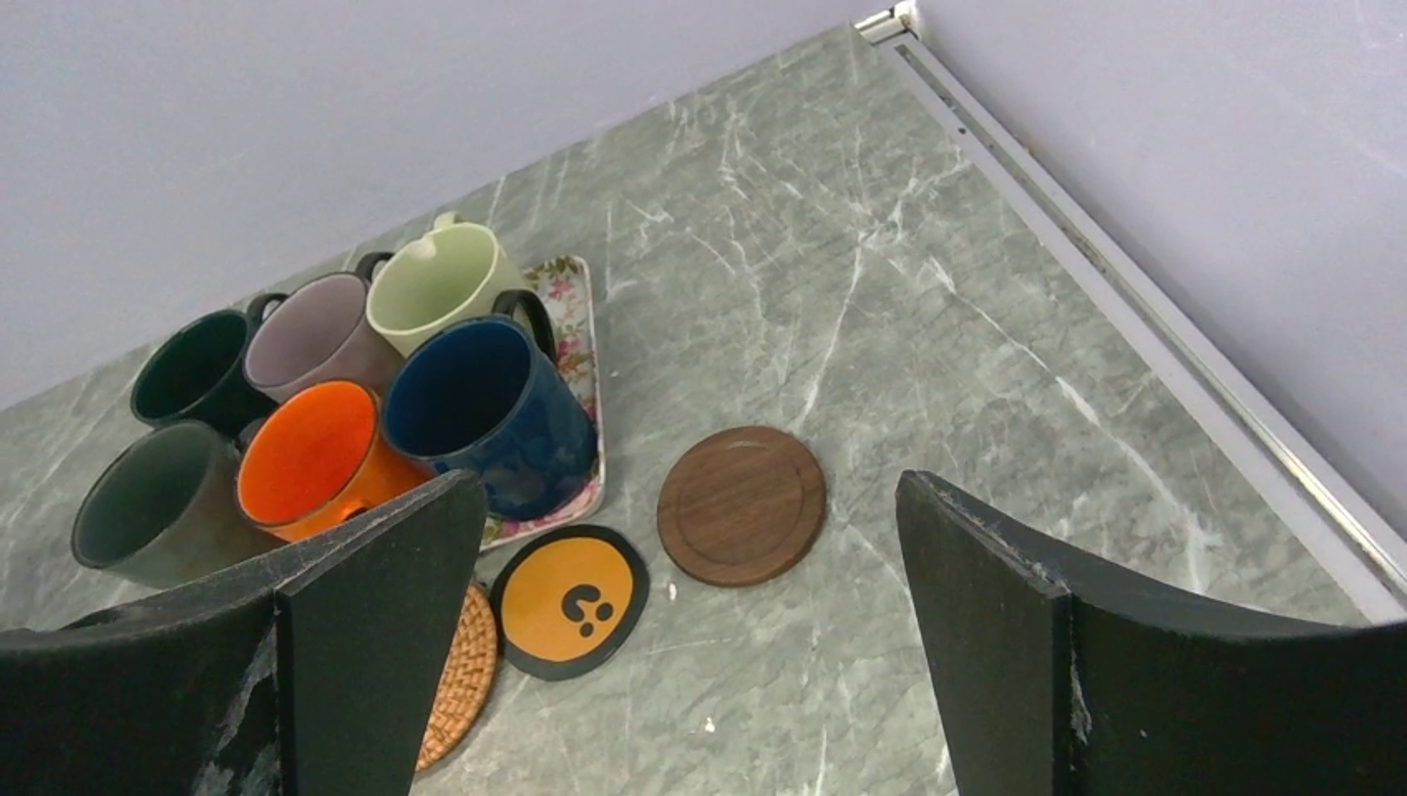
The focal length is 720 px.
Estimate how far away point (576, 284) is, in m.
0.514
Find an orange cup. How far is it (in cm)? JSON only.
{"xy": [324, 471], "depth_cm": 40.6}
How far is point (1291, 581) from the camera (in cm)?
28.3
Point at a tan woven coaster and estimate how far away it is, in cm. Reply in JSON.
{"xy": [472, 664], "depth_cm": 36.7}
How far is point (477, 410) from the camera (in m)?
0.419
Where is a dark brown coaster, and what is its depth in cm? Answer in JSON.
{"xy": [745, 485], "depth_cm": 37.9}
